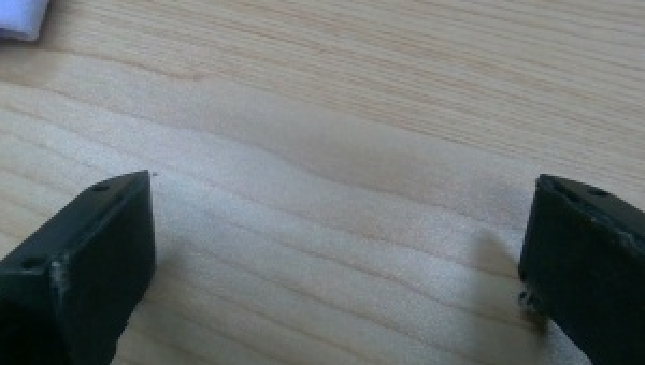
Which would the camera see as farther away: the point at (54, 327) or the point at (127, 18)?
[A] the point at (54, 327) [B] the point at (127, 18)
B
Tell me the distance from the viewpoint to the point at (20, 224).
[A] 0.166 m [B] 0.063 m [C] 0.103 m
C
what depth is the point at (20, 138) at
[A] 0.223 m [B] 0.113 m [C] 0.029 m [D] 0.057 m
B
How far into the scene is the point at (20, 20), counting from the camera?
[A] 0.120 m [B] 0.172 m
A
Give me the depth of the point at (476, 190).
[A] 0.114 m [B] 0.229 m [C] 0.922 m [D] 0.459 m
A
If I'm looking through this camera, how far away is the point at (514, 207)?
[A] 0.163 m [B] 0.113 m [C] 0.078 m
B
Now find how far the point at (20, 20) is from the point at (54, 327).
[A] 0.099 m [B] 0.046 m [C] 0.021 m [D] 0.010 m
A
